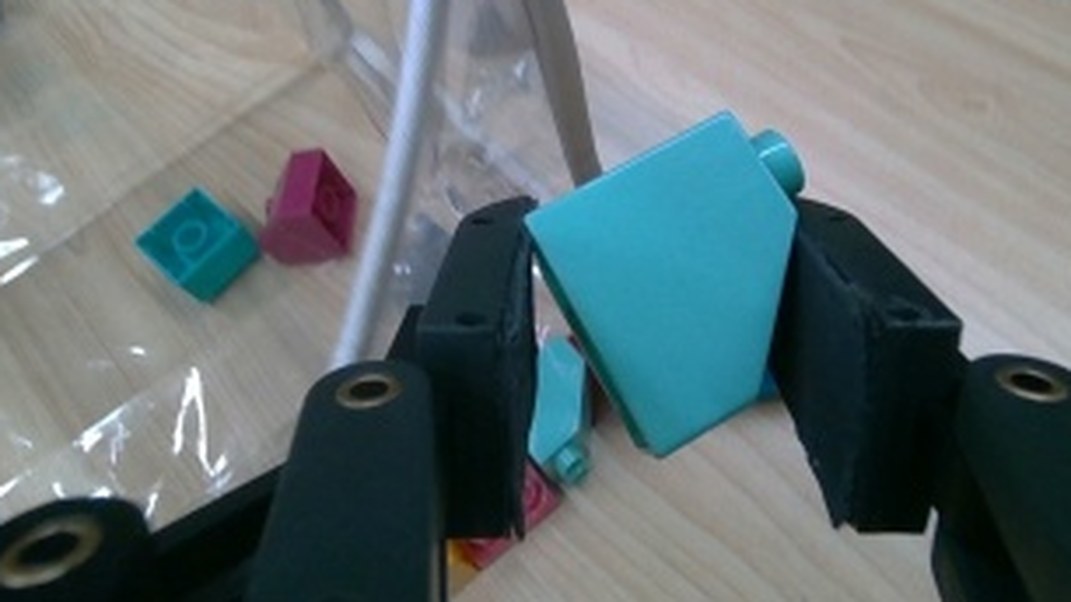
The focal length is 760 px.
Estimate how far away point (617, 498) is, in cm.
24.7
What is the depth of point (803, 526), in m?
0.237
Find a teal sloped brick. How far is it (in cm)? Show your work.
Position in the image: (673, 299)
Edges: (586, 340), (795, 225)
Size in the image = √((795 - 586)² + (340 - 225)²) = 239 px
Physical size ≈ 2.8 cm
Depth = focal length · physical size / size in the image = 760 · 2.8 / 239 = 8.9 cm
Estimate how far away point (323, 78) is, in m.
0.358
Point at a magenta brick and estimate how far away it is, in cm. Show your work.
Position in the image: (313, 204)
Edges: (308, 148), (308, 264)
Size in the image = 264 - 148 = 116 px
Physical size ≈ 4.6 cm
Depth = focal length · physical size / size in the image = 760 · 4.6 / 116 = 30.1 cm
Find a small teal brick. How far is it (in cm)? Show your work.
Position in the image: (201, 243)
Edges: (167, 211), (234, 278)
Size in the image = √((234 - 167)² + (278 - 211)²) = 95 px
Physical size ≈ 3.8 cm
Depth = focal length · physical size / size in the image = 760 · 3.8 / 95 = 30.4 cm
